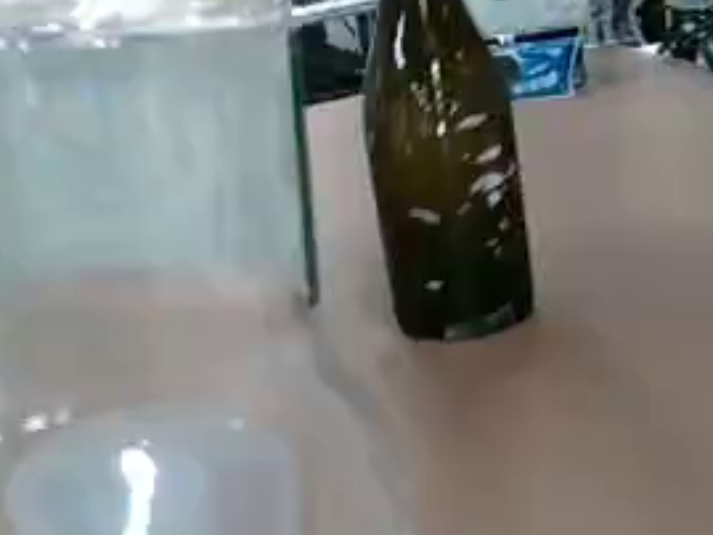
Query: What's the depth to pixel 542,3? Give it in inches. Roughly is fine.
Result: Pixel 542,3 sits about 56in away.
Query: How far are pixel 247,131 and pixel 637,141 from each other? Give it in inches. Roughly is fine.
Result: Looks like 39in.
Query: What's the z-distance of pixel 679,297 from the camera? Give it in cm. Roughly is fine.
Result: Pixel 679,297 sits about 61cm away.
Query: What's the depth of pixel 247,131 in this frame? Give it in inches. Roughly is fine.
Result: The depth is 4in.
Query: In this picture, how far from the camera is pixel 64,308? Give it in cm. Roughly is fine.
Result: About 9cm.
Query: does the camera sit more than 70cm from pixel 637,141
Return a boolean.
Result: True
